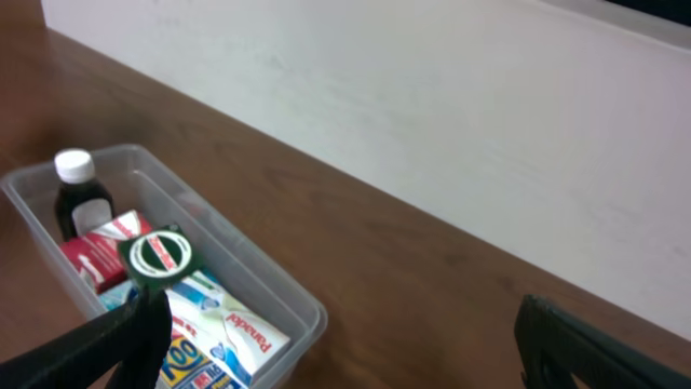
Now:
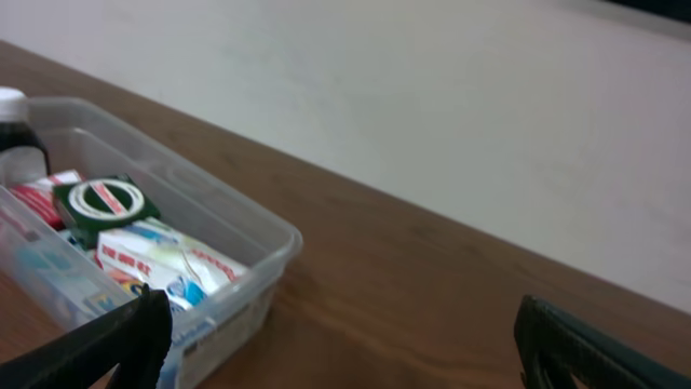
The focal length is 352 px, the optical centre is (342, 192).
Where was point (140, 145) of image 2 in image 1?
[188, 197]
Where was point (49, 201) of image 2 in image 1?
[114, 251]
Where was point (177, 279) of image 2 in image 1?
[218, 345]
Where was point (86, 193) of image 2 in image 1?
[144, 249]
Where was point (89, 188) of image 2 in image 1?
[145, 242]
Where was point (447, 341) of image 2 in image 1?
out of view
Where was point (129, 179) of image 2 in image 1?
[178, 229]
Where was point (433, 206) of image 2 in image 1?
[470, 229]
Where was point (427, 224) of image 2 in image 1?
[461, 250]
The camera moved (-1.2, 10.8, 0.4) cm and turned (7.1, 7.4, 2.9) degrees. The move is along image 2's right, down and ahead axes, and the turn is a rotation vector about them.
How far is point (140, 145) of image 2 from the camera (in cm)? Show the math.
Match in image 1: (188, 197)
Lens distortion: small
With the camera's turn undone = (188, 197) rotated by (-7.1, -7.4, -2.9) degrees = (130, 253)
Parallax in y = 253 − 145 = 108 px
Pixels from centre = 253 − 192 = 61 px
Depth = (focal length × move down − pixels from centre × move ahead) ÷ parallax = (352 × 10.8 − 61 × 0.4) ÷ 108 = (3801.6 − 24.4) ÷ 108 = 3777.2 ÷ 108 = 35.0 cm
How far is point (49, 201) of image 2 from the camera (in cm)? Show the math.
Match in image 1: (114, 251)
Lens distortion: small
With the camera's turn undone = (114, 251) rotated by (-7.1, -7.4, -2.9) degrees = (39, 320)
Parallax in y = 320 − 201 = 119 px
Pixels from centre = 320 − 192 = 128 px
Depth = (focal length × move down − pixels from centre × move ahead) ÷ parallax = (352 × 10.8 − 128 × 0.4) ÷ 119 = (3801.6 − 51.2) ÷ 119 = 3750.4 ÷ 119 = 31.5 cm
